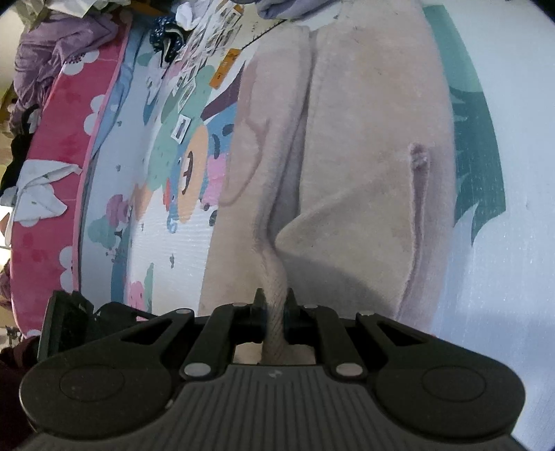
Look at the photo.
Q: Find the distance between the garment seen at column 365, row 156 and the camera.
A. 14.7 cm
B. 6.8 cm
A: A
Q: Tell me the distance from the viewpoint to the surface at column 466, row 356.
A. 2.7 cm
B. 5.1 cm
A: B
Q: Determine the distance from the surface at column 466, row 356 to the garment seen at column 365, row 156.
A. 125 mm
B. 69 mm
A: A
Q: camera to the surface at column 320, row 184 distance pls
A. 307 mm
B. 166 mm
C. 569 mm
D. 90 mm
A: B
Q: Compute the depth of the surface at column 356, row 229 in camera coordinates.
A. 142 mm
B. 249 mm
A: A
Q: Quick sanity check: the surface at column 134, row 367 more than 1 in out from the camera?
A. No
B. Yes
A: B
